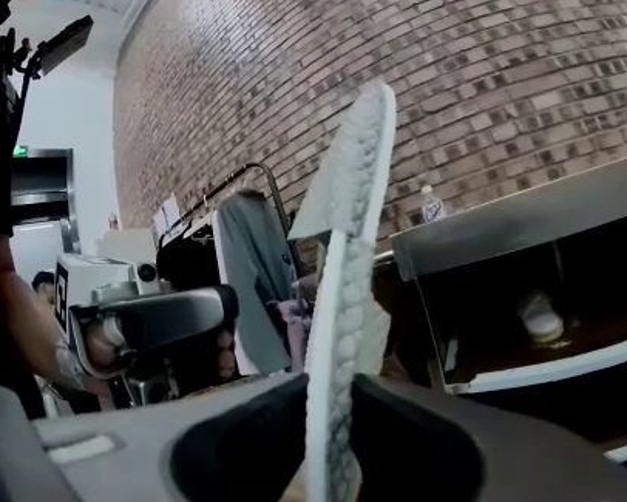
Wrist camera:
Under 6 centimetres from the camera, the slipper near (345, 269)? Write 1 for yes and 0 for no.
0
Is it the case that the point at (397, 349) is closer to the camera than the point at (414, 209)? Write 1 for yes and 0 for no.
1
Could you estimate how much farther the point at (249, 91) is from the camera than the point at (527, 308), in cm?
68.7
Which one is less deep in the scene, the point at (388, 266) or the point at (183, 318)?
point at (183, 318)
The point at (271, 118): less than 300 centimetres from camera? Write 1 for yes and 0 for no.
1
